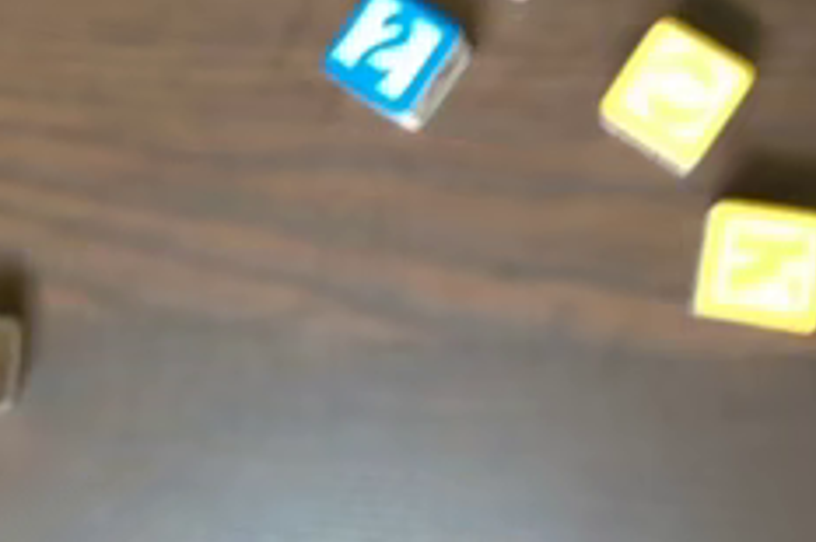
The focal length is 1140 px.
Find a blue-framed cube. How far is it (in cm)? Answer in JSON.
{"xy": [400, 47], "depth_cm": 32.5}
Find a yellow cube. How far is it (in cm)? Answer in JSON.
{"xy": [768, 246], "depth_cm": 29.5}
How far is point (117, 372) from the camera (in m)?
0.373
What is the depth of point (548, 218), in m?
0.341
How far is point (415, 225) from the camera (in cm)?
35.1
